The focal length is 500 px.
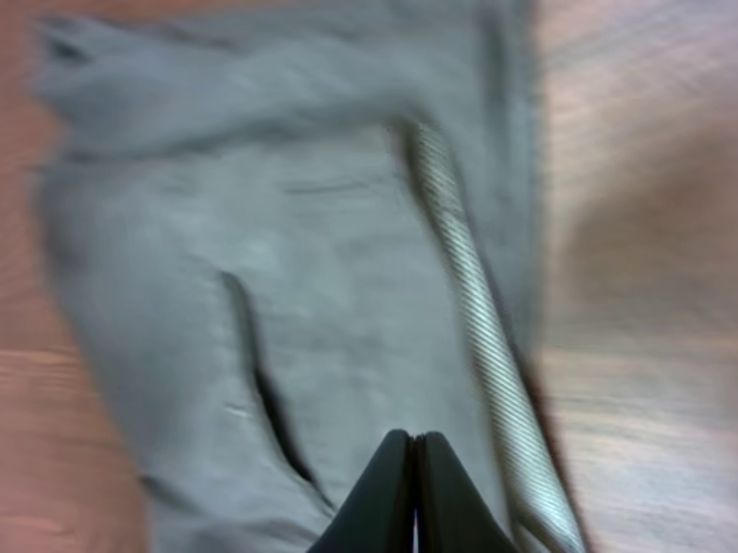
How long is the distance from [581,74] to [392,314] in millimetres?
118

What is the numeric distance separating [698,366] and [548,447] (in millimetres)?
67

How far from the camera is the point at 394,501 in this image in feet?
0.214

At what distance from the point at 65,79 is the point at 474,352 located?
0.260 m

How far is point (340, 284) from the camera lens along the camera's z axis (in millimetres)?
227

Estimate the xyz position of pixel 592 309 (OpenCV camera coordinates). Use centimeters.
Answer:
(8.1, 1.2, 17.4)

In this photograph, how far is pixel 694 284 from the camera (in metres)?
0.154

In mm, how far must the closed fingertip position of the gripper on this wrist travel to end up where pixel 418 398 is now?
131

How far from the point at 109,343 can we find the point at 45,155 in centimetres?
11.8

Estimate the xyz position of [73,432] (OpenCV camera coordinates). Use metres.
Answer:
(-0.218, 0.116, 0.389)

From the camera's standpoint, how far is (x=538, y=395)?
0.634 ft

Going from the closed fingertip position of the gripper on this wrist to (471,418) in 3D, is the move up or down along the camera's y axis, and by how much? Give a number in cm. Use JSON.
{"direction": "down", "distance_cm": 2.7}

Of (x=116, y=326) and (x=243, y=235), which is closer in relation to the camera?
(x=243, y=235)

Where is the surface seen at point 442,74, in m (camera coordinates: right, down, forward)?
(0.027, -0.073, 0.178)

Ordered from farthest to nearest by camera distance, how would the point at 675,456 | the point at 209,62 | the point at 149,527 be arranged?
1. the point at 149,527
2. the point at 209,62
3. the point at 675,456

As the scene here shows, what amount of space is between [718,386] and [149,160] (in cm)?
27.2

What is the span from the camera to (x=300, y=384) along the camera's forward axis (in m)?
0.257

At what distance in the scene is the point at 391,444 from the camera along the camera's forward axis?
0.276 ft

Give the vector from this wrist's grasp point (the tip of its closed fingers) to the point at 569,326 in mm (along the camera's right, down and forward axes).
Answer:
(66, -16, 85)

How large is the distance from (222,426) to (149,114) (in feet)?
0.567

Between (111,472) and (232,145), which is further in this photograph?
(111,472)

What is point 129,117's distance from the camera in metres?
0.265

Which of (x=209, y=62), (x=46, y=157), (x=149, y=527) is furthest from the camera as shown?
(x=149, y=527)

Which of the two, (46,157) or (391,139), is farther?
(46,157)

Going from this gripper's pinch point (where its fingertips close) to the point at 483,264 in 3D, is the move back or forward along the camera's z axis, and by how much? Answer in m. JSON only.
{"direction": "forward", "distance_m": 0.095}

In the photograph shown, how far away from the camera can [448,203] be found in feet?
0.625

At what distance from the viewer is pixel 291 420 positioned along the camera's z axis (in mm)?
267
